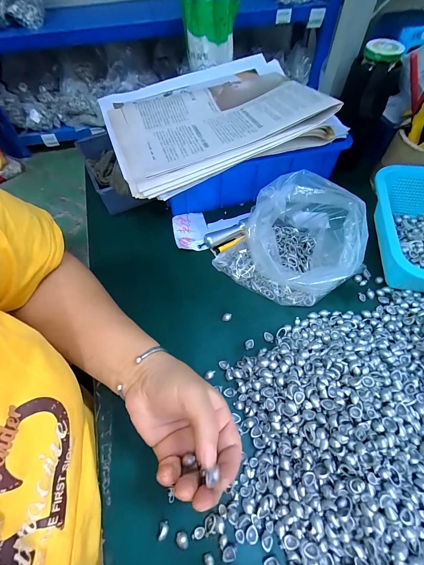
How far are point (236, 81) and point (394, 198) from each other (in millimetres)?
304

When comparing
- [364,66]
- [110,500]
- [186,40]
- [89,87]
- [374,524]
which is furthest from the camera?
[89,87]

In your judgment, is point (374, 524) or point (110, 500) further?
point (110, 500)

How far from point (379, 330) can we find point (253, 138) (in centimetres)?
28.1

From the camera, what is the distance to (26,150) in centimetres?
189.8

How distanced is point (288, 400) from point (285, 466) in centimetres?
5.7

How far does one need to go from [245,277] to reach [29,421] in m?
0.267

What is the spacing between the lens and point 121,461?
26.6 centimetres

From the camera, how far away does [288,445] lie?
0.255 metres

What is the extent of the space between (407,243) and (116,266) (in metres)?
0.408

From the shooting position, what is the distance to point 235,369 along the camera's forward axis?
1.008 ft

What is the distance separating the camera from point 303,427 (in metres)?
0.257

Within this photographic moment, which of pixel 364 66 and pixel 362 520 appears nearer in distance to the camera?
pixel 362 520

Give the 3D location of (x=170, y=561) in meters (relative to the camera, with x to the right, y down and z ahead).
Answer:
(-0.034, 0.235, 0.227)

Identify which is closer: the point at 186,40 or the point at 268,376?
the point at 268,376

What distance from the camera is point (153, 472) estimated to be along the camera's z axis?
0.837 ft

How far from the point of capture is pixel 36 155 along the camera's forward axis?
1.873 metres

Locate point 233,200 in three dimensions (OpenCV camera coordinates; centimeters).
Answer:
(3.4, -13.0, 43.7)

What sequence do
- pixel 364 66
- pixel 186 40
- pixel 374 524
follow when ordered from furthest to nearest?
pixel 186 40, pixel 364 66, pixel 374 524

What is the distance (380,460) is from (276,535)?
11.2 cm

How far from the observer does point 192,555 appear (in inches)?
8.99

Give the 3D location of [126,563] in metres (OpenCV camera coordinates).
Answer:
(-0.073, 0.238, 0.229)

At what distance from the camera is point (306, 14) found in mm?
1292
